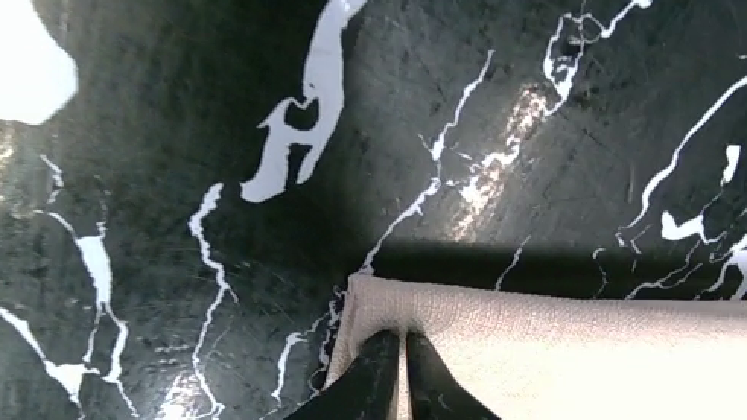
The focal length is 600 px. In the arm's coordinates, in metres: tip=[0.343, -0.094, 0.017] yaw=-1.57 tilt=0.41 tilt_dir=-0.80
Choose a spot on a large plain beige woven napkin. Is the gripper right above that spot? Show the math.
Large plain beige woven napkin: at (592, 375)
Spot straight below the gripper: (399, 347)
Offset right in the image ≈ 0.062 m
Offset up in the image ≈ -0.028 m
Image right, in the arm's axes = (cos(yaw), sin(yaw)) = (cos(-1.57), sin(-1.57)) = (0.001, -1.000)
Image up, in the arm's axes = (-sin(yaw), cos(yaw)) = (1.000, 0.001)
Move = offset right × image right + offset up × image up = 0.062 × (0.001, -1.000) + (-0.028) × (1.000, 0.001) = (-0.028, -0.062) m
New position = tip + move = (0.343, -0.094) + (-0.028, -0.062) = (0.315, -0.156) m
Length of the move = √((-0.028)² + (-0.062)²) = 0.068 m
Lined up (within 0.02 m)? 0.068 ≥ 0.02, so no
